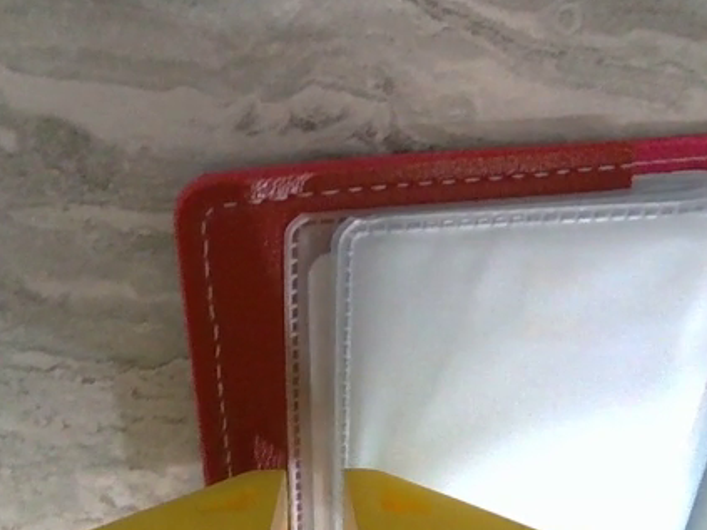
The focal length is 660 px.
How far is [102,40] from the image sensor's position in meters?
0.069

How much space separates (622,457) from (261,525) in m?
0.061

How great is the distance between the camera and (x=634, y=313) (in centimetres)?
9.3

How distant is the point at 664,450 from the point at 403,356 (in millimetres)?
48

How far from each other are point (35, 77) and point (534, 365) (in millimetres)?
73

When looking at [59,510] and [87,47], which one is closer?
[87,47]

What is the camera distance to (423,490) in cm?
8.2

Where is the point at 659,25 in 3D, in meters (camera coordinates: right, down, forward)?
(0.037, -0.029, 0.082)

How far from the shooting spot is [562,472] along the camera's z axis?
10.3 centimetres

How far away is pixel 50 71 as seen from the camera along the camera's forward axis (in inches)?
2.74

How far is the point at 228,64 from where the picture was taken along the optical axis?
2.89 inches

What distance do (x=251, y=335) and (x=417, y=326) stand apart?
0.022 m

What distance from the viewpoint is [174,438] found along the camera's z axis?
9.6cm

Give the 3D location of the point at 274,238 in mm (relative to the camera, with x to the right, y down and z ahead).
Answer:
(-10, -3, 80)

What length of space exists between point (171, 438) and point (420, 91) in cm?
6.1

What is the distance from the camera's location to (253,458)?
0.306ft

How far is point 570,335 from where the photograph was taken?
0.303ft

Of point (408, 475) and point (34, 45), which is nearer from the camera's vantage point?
point (34, 45)

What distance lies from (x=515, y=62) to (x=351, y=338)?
0.130ft

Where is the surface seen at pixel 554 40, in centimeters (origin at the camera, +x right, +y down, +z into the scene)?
(2.4, -2.7, 8.0)
